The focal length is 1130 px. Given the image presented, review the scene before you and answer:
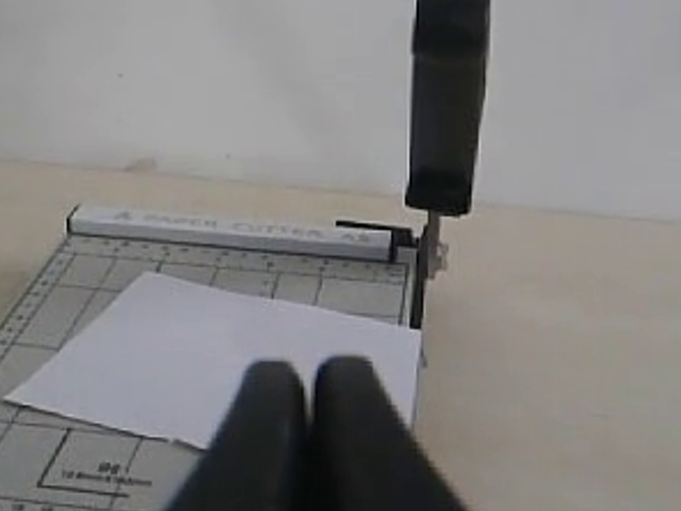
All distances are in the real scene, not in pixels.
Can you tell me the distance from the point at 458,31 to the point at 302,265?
12.01 inches

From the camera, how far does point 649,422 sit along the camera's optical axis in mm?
518

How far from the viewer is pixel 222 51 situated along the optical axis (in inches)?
27.12

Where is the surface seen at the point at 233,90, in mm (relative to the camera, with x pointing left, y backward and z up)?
(67, -701, 103)

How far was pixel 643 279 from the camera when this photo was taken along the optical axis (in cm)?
63.3

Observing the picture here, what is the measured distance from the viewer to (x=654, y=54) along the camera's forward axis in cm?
64.9

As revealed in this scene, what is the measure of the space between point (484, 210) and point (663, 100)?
0.410ft

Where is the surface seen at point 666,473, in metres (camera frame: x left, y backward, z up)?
(-0.134, -0.486, -0.089)

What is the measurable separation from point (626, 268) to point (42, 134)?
0.377 meters

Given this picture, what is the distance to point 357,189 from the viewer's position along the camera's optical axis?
720 millimetres

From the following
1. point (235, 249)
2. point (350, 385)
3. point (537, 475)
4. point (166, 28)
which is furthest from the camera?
point (166, 28)

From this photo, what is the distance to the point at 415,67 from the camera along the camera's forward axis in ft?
0.894

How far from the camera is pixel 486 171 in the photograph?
70.0 cm

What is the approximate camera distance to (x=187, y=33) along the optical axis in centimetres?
68.6

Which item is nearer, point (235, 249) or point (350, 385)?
point (350, 385)

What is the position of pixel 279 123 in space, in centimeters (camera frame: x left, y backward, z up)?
(3.8, -70.6, 8.3)

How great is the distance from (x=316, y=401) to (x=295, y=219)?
580 millimetres

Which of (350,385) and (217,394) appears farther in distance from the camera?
(217,394)

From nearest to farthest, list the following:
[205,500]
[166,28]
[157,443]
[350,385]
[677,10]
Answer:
[205,500], [350,385], [157,443], [677,10], [166,28]

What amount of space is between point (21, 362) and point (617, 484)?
249 mm

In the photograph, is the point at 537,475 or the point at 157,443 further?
the point at 537,475

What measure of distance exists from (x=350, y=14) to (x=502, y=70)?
0.096 meters

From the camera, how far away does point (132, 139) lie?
2.384ft
